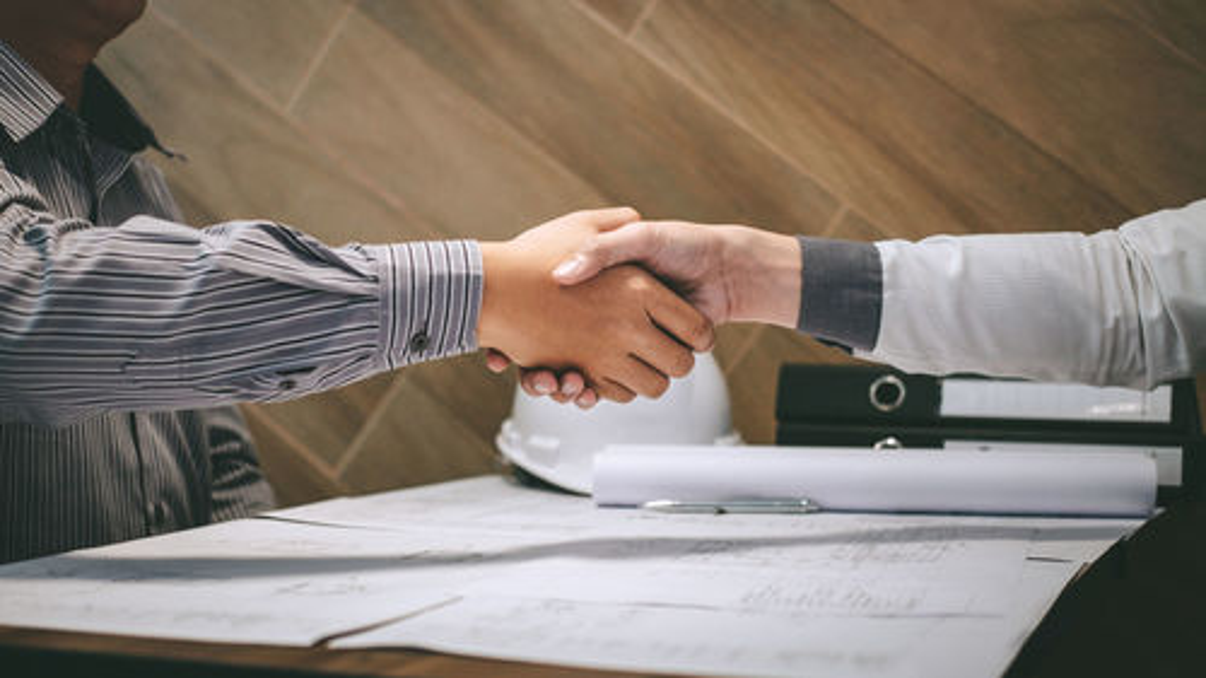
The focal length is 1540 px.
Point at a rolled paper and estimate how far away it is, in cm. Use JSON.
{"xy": [883, 478], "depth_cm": 117.5}
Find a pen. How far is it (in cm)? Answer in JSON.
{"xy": [734, 507], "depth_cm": 119.6}
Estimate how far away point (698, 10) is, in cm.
155.5
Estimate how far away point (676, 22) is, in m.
1.56
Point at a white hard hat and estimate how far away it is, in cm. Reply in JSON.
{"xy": [613, 423], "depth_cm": 140.6}
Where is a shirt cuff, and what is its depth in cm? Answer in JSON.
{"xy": [430, 300], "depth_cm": 105.6}
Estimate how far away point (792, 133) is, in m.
1.54
